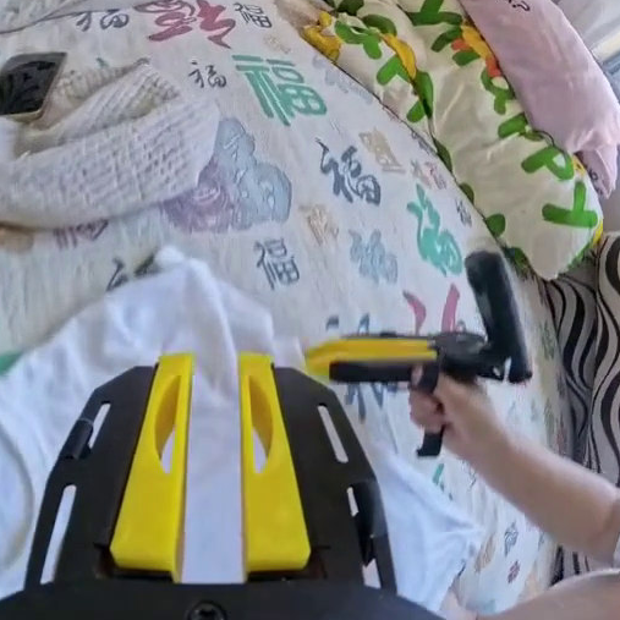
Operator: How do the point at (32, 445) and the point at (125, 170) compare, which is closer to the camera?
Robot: the point at (32, 445)
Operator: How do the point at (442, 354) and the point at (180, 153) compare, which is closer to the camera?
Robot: the point at (442, 354)
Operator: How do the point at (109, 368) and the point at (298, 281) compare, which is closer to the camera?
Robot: the point at (109, 368)
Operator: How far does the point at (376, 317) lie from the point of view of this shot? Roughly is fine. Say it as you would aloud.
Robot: fifty-one centimetres
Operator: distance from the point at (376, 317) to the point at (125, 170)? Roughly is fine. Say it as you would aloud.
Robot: thirty-eight centimetres
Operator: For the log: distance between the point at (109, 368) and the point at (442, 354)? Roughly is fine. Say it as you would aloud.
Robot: thirty-one centimetres
